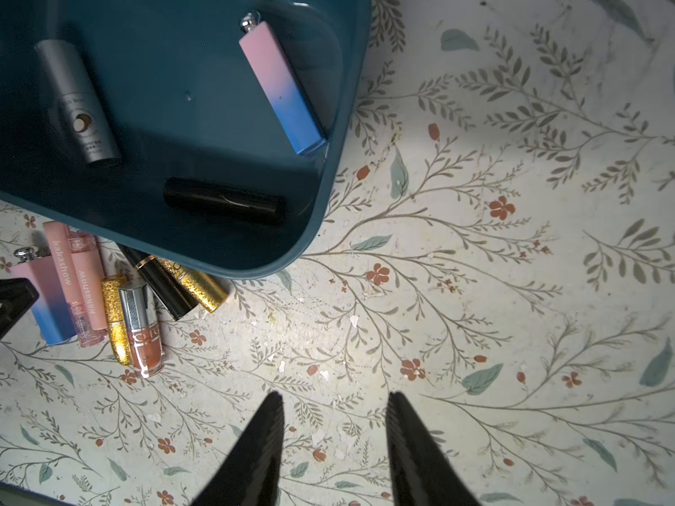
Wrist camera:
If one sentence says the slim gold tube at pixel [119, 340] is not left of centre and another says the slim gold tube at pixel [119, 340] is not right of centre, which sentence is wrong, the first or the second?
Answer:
the first
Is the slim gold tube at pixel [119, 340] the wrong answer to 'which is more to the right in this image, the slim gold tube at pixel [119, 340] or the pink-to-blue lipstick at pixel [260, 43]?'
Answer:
yes
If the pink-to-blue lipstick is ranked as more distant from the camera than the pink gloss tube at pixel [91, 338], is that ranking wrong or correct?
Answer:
wrong
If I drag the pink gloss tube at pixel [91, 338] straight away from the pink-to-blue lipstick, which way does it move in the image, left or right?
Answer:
left
